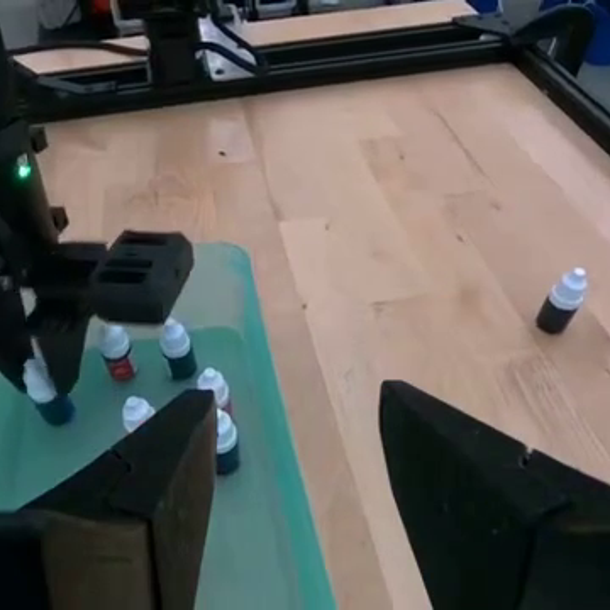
Would the fingertips stop short of the white cap at [133, 404] with the gripper advancing 100 mm? (Y/N) Y
Toward which side of the frame must the white cap at [133, 404] be moved to get to the bottle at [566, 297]? Say left or right. right
If the robot picked up the white cap at [133, 404] and carried it over to the bottle, would it move up or down in the image? up
